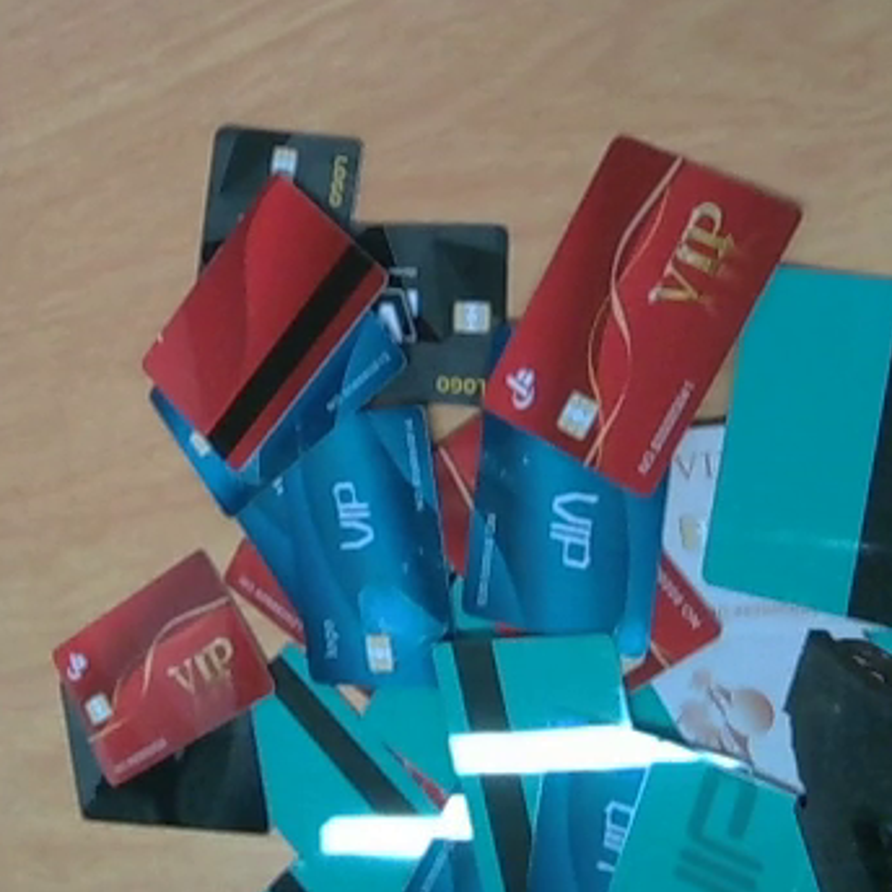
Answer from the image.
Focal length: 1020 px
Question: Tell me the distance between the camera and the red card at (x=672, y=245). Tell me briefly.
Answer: Estimated at 10.7 in.

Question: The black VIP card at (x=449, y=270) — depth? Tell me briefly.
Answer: Close to 12.0 in.

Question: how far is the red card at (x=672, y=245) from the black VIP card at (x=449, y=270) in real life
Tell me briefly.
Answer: Around 2.5 in, point to point.

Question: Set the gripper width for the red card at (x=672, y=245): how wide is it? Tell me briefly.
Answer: Something like 2.1 in.

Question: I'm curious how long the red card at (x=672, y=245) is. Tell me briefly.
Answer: 3.3 in.

